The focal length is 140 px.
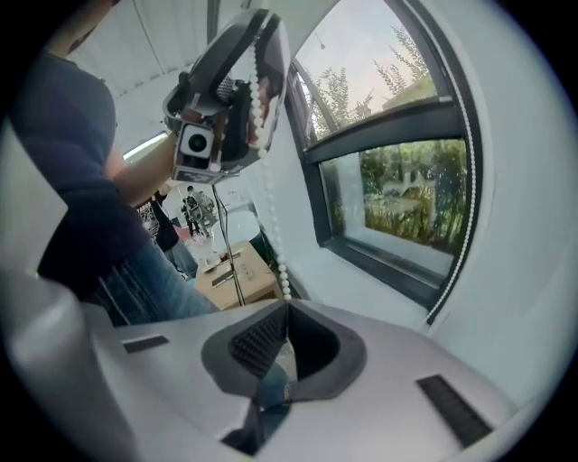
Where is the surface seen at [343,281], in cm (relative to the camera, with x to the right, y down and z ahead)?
(26.7, 25.4, 64.8)

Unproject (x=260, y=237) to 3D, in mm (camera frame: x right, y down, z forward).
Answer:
(-336, 60, 1464)

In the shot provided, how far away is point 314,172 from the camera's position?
2.665ft

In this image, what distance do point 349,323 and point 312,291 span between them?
0.656 metres

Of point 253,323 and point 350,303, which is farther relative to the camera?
point 350,303

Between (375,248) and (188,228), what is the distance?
5155mm

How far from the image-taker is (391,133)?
0.991 feet

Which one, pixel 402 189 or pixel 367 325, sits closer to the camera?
pixel 367 325

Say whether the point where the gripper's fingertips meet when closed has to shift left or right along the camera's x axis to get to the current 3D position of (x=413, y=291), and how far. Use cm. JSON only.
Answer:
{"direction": "right", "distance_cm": 50.6}

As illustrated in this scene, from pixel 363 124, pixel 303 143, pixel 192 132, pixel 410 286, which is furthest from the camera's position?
pixel 303 143

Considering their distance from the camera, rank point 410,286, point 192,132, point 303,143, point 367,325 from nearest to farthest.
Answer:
point 367,325
point 192,132
point 410,286
point 303,143

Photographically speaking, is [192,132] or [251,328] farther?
[192,132]

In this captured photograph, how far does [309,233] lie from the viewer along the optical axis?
0.933m

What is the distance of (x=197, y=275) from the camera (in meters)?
0.835

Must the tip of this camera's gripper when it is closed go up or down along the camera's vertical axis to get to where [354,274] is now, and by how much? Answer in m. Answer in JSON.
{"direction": "down", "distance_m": 0.172}

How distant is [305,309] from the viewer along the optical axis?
3.37 inches

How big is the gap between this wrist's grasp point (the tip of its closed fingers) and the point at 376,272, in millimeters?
664

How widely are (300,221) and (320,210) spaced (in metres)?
0.161

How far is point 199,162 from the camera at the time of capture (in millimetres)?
112

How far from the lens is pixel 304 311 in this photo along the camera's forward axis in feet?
0.270

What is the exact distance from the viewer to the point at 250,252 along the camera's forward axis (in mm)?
960

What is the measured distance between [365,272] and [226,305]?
27.56 inches

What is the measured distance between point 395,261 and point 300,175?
71.7 centimetres

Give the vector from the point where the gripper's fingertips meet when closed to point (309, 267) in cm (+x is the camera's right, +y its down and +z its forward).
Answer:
(12.1, 16.9, 73.0)

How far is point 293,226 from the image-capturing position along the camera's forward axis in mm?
870

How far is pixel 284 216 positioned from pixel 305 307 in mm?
757

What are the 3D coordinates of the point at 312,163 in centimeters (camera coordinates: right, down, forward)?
(13.0, -41.0, 75.8)
